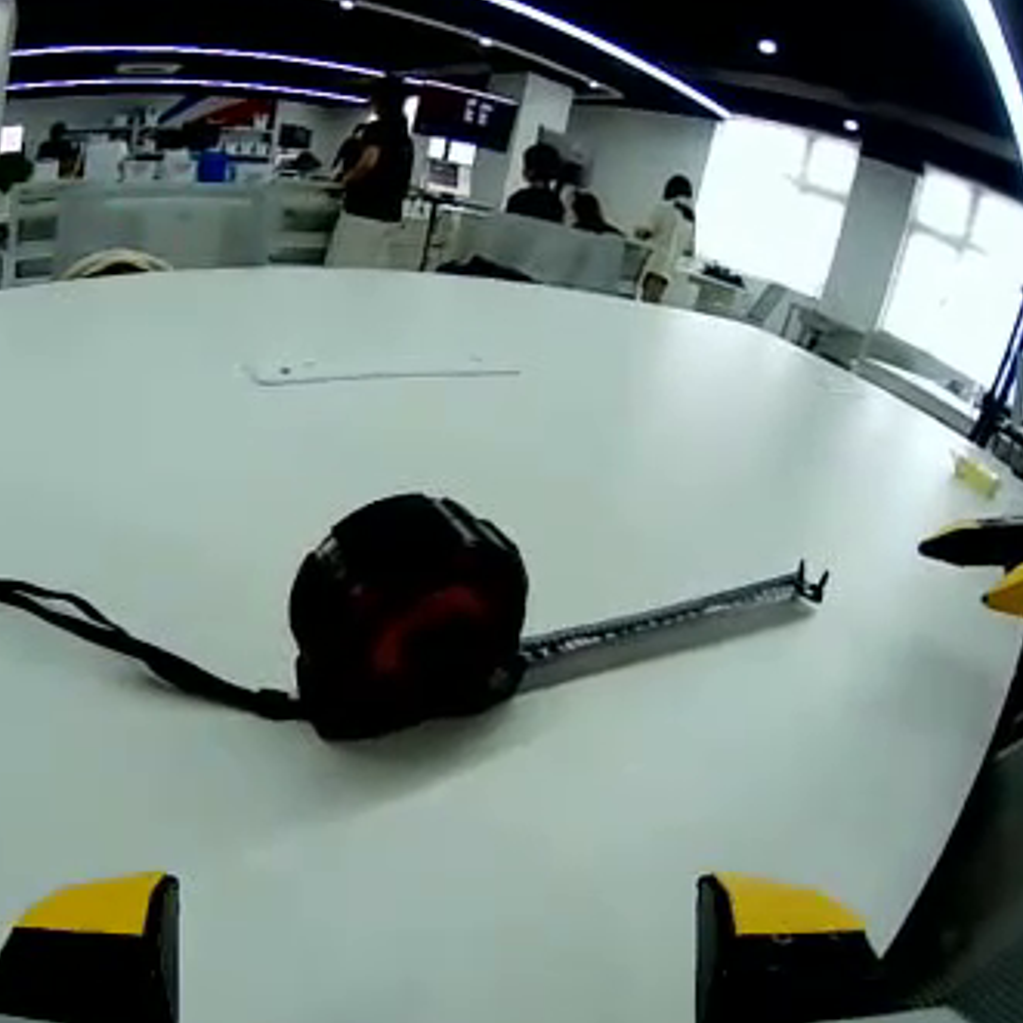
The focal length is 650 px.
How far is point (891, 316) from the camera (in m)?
4.502
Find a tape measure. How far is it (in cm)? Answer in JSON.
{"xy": [409, 604], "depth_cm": 20.8}
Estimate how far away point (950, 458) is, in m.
1.038
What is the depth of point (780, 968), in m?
0.071
